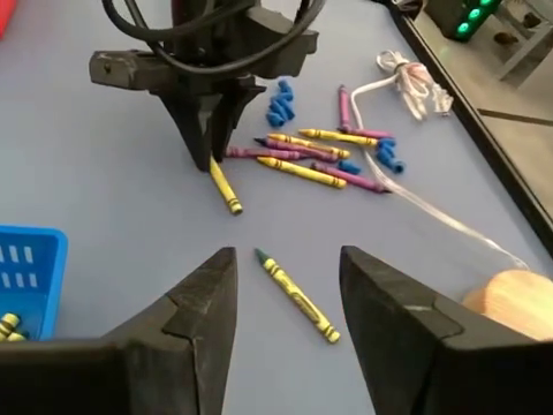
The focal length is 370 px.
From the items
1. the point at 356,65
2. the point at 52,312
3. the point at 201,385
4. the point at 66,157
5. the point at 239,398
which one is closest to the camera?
the point at 201,385

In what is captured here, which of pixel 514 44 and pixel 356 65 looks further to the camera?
pixel 514 44

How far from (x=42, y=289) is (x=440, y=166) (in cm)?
43.9

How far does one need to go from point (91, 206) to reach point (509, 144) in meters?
2.671

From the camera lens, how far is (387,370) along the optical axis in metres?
0.080

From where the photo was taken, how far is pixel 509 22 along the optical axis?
3062mm

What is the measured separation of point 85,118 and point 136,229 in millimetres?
122

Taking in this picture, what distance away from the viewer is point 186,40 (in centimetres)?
26.5

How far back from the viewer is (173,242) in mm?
279

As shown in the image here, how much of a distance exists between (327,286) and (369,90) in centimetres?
31.7

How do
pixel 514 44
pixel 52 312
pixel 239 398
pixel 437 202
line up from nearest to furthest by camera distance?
pixel 52 312 < pixel 239 398 < pixel 437 202 < pixel 514 44

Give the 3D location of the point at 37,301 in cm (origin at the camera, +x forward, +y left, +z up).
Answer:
(22.0, 14.7, -5.8)

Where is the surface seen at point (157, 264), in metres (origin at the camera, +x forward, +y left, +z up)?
(0.265, 0.086, -0.041)

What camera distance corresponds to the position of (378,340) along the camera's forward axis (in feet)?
0.276

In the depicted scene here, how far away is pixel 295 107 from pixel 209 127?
0.160 m

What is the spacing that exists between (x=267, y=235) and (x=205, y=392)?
25.1 centimetres

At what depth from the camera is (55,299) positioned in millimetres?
175

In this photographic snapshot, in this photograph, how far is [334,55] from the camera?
0.545 meters

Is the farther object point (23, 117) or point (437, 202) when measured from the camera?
point (437, 202)

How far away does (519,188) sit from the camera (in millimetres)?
485

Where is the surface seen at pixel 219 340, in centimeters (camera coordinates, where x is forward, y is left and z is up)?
(7.5, 1.2, -2.7)

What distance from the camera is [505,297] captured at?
0.327 meters

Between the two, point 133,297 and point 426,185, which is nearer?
point 133,297
